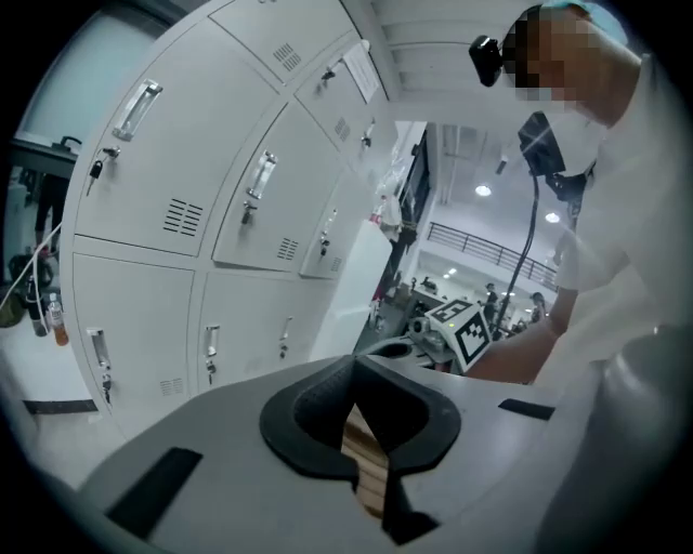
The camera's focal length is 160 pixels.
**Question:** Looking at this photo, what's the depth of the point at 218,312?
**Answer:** Roughly 355 mm.

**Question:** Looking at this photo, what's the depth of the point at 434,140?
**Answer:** Roughly 3084 mm.

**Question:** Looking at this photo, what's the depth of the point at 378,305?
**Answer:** Roughly 2077 mm.

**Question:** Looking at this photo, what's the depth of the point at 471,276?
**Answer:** Roughly 4896 mm.

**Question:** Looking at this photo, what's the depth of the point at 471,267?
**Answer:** Roughly 4811 mm.

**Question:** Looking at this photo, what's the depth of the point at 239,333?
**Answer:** Roughly 432 mm.

